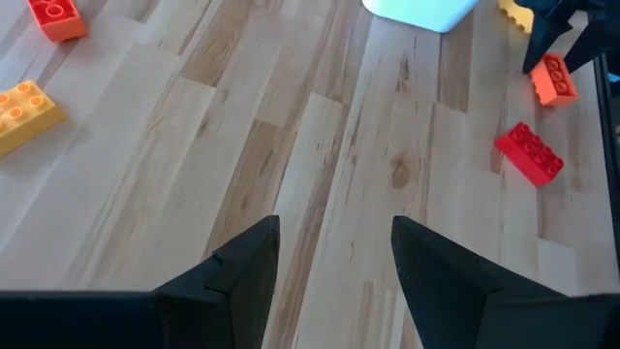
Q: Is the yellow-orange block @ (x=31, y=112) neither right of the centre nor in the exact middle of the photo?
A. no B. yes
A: B.
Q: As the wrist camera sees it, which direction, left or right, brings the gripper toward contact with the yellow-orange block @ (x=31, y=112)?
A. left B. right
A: A.
